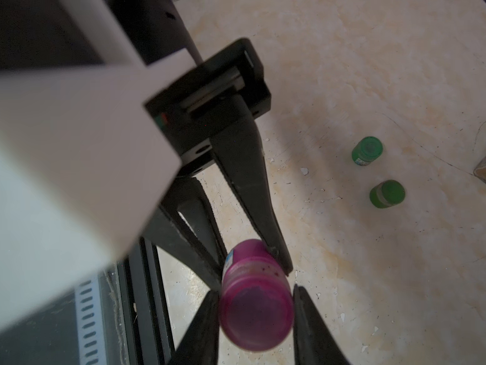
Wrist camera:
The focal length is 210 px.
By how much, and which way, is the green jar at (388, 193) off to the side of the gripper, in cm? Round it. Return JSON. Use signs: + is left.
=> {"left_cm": -18}
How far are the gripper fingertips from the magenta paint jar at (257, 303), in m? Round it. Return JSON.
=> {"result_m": 0.01}
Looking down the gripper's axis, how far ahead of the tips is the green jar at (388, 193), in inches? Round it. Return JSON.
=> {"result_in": 7}
